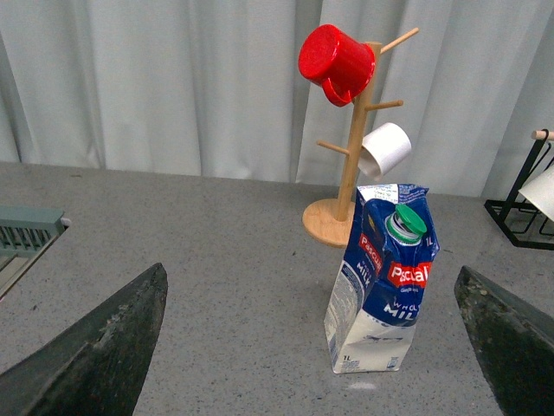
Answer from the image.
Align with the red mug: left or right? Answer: Right, no doubt.
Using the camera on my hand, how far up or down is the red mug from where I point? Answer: Should be 19 mm up.
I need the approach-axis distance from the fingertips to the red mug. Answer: Around 347 mm forward.
